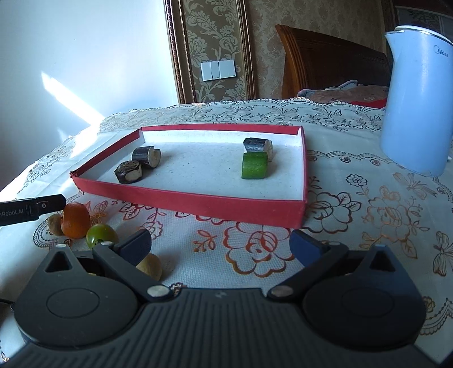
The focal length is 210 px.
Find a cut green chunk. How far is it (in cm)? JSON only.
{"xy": [254, 162], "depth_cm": 24.0}
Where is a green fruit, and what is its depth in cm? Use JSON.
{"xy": [99, 233], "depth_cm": 16.8}
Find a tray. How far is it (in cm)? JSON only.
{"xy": [195, 178], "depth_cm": 27.7}
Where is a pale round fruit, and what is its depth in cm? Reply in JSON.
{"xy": [150, 265], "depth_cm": 14.7}
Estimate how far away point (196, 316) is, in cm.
4.6
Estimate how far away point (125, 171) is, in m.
0.272
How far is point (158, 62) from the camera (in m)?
0.810
